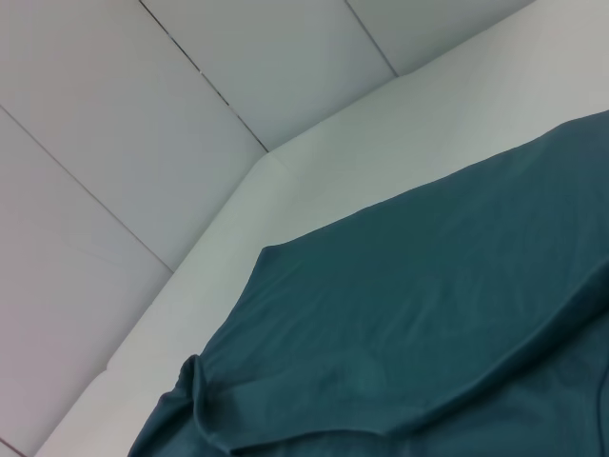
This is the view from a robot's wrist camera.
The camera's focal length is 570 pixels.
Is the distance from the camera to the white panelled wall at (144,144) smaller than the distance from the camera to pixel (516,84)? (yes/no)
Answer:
No
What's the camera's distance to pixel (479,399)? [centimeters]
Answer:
35.4
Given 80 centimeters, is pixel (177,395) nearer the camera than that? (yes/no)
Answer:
Yes
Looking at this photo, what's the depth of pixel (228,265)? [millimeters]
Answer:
890
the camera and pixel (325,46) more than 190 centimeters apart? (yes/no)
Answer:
No
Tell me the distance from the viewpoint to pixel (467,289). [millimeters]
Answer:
446
